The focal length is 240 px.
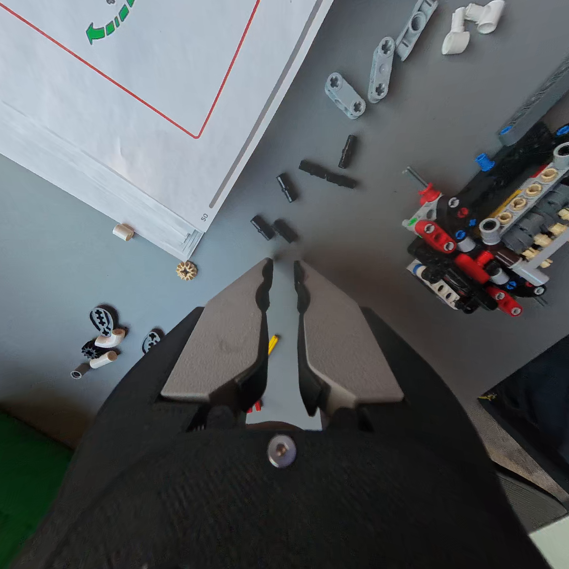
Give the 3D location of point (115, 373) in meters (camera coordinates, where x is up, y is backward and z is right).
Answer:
(-0.069, -0.186, -0.132)

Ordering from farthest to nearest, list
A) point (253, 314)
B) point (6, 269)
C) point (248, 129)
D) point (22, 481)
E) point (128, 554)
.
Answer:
point (22, 481) > point (6, 269) > point (248, 129) > point (253, 314) > point (128, 554)

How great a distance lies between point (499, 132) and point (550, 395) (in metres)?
0.325

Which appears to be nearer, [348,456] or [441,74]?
[348,456]

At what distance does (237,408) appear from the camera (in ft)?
0.235

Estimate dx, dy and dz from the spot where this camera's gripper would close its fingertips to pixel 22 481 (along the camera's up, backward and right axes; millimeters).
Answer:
(-160, -23, -192)

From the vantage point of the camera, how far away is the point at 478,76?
0.122 m

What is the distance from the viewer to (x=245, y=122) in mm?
114

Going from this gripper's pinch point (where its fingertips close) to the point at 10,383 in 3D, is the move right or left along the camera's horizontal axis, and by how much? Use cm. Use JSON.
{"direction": "left", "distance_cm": 21.4}

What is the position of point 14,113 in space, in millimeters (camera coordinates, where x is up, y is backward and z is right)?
(86, -119, -135)

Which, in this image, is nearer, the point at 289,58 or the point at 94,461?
the point at 94,461

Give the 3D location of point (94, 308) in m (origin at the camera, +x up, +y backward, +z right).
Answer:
(-0.016, -0.161, -0.129)

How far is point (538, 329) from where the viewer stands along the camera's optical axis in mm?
181

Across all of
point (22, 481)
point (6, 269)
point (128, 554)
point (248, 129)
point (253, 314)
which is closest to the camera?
point (128, 554)

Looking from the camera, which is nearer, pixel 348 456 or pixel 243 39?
pixel 348 456

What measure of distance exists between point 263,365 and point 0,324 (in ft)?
0.703

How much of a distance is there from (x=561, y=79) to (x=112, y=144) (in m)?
0.225

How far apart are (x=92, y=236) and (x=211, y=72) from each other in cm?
11.5

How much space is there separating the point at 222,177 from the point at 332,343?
0.096 metres

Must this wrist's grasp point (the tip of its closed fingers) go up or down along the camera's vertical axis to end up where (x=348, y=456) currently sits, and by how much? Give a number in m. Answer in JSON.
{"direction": "down", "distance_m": 0.050}

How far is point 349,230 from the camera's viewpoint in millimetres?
151

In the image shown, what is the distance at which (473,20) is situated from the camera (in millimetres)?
112

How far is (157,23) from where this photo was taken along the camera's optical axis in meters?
0.104

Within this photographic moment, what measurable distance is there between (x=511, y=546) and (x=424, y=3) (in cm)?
18.6

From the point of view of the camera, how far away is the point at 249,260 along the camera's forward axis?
156 millimetres

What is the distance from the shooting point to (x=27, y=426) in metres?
0.201

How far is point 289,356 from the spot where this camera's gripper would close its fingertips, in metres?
0.078
